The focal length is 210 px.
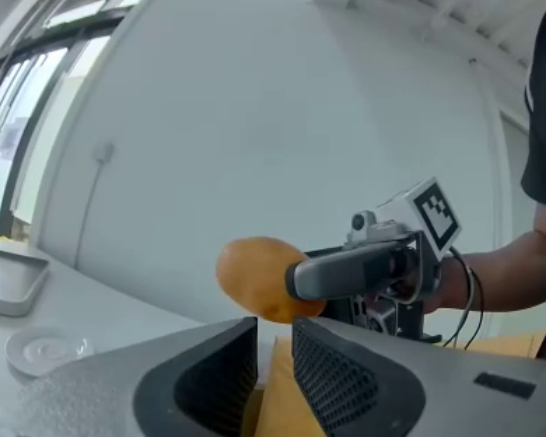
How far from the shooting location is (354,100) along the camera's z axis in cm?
83.8

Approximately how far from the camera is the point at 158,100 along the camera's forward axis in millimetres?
800

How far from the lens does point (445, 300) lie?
0.198m

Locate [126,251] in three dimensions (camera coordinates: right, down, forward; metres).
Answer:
(-0.567, 0.131, 0.715)

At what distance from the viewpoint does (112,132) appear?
775 mm

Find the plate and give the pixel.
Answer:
(46, 352)

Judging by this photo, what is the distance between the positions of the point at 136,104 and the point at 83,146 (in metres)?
0.331

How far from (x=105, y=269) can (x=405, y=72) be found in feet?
5.600

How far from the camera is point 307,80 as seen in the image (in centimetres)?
83.9

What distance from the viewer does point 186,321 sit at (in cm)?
53.5

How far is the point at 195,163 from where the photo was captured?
76.9 centimetres

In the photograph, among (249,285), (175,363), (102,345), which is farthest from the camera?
(102,345)

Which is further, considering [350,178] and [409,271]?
[350,178]

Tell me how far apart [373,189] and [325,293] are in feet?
2.519

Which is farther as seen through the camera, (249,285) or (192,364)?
(249,285)

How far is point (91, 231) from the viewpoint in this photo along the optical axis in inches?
28.25

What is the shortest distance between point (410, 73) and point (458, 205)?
731mm

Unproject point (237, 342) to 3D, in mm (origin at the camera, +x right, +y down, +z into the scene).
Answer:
(-16, 57, 88)
